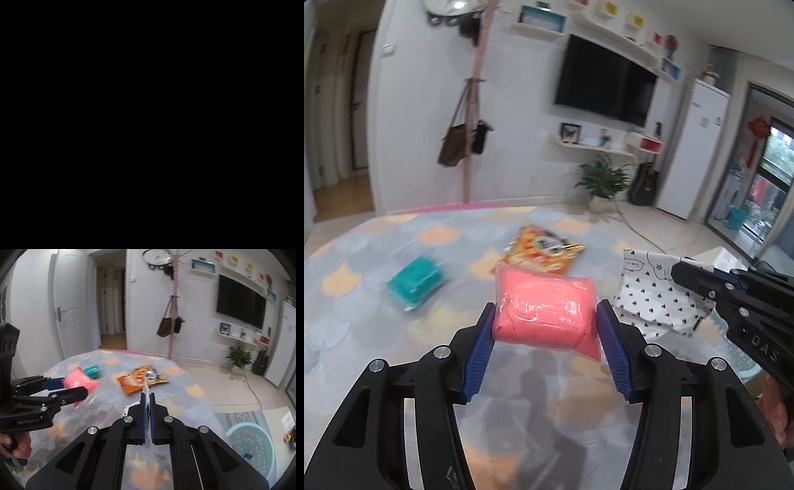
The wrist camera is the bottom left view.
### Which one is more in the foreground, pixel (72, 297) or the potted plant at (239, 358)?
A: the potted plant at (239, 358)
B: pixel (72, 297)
B

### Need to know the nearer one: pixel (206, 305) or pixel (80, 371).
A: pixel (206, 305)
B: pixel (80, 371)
B

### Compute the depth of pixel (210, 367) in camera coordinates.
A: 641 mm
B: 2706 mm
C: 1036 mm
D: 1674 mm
D

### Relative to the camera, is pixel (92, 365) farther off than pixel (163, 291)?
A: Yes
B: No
B

